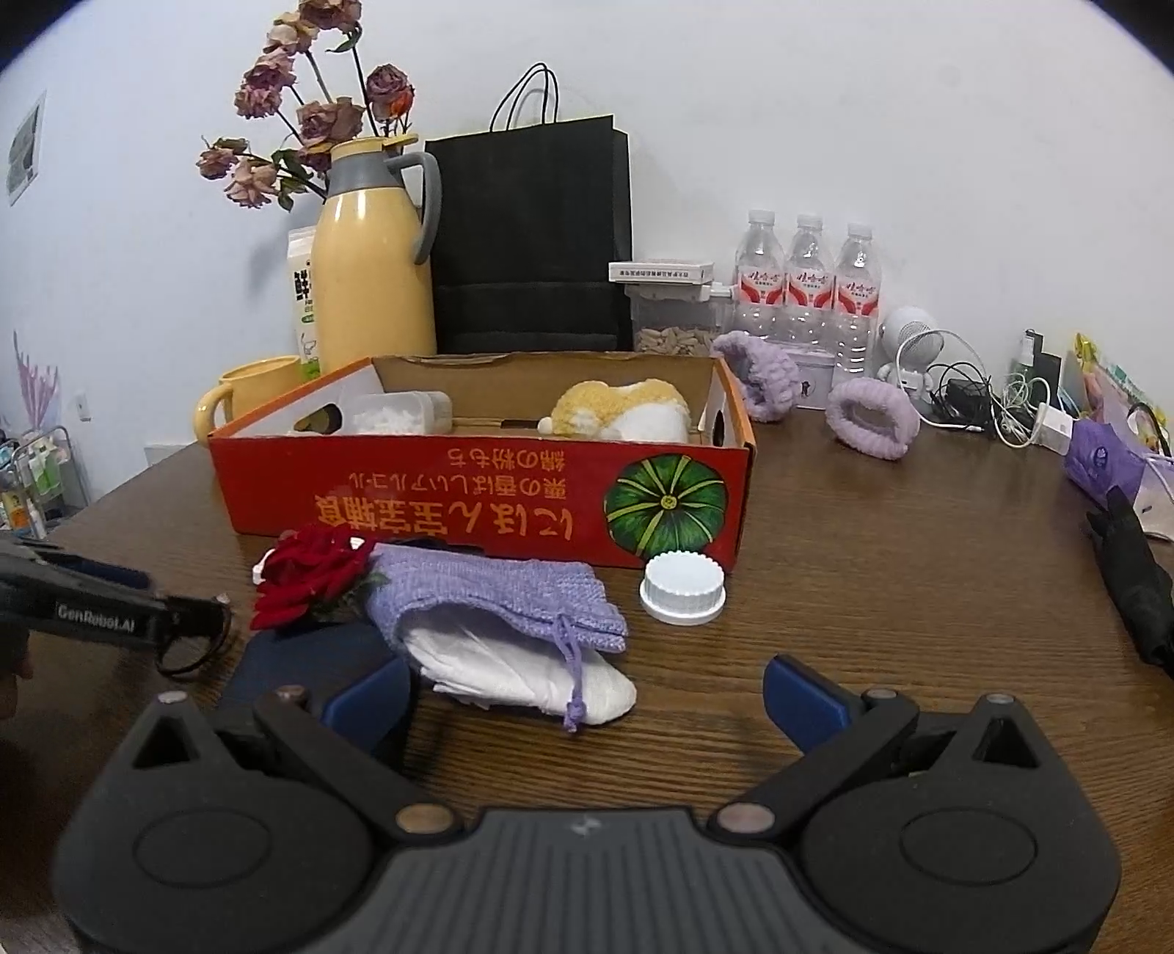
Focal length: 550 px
(1) Would a stick that only spans the distance from the camera to the plush toy at (624, 412) be long enough to touch the white lid at (683, 588) from the camera?
Solution: Yes.
(2) In a camera coordinate system whose z axis points into the scene, would the white lid at (683, 588) sit at a lower z than the plush toy at (624, 412)?
Solution: Yes.
